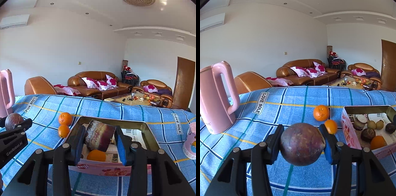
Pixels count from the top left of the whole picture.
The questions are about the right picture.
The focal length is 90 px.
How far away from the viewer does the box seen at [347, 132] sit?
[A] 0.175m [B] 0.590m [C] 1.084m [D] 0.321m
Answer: [A] 0.175m
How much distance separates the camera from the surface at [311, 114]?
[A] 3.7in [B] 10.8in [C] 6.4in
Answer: [B] 10.8in
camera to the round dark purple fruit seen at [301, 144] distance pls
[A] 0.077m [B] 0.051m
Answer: [A] 0.077m
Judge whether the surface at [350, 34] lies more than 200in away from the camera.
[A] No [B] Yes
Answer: [A] No
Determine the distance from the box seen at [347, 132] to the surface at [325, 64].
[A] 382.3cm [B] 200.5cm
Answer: [A] 382.3cm
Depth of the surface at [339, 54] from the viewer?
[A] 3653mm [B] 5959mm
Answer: [A] 3653mm
